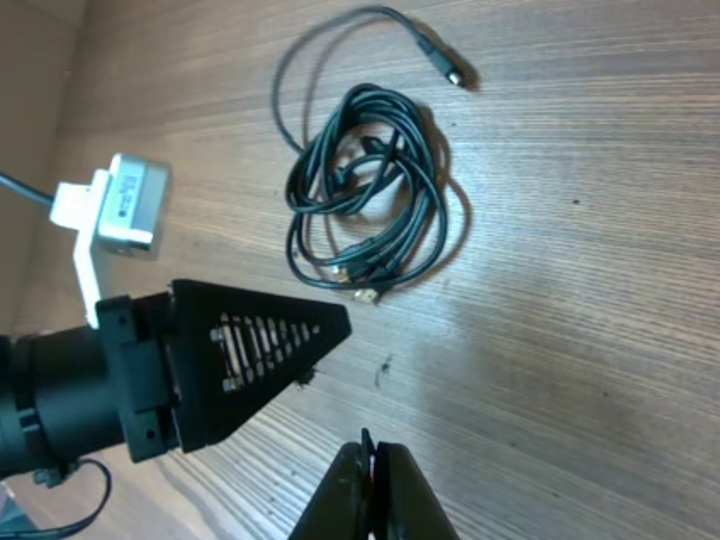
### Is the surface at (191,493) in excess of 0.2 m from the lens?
Yes.

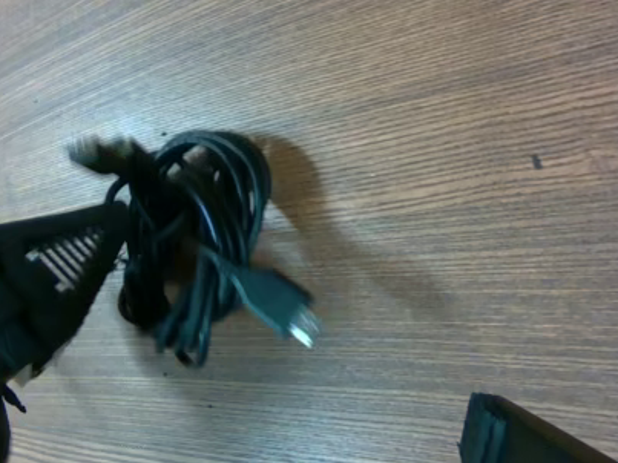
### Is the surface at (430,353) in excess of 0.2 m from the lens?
Yes.

